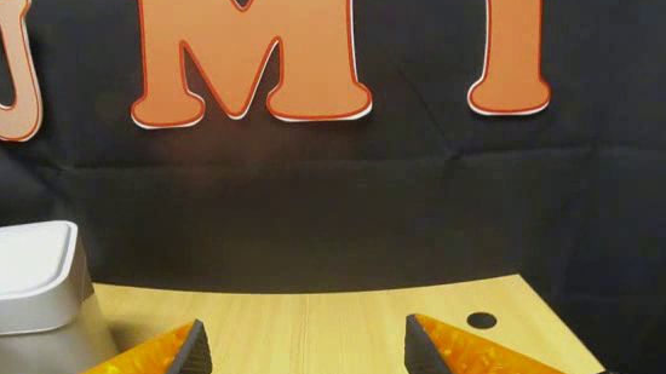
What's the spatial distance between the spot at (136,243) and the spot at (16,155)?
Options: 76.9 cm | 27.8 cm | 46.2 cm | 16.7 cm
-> 27.8 cm
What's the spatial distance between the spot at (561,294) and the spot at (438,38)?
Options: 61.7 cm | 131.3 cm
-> 61.7 cm
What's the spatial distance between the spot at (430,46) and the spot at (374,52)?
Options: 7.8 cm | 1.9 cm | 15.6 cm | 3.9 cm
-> 7.8 cm
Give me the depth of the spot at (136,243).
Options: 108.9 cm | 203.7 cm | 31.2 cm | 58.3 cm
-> 58.3 cm
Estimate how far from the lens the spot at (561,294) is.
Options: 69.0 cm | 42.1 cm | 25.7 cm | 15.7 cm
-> 69.0 cm
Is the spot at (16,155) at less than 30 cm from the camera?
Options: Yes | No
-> No
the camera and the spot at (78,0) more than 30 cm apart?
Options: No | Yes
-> Yes
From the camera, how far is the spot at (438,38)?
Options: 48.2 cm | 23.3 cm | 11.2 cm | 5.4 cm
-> 48.2 cm
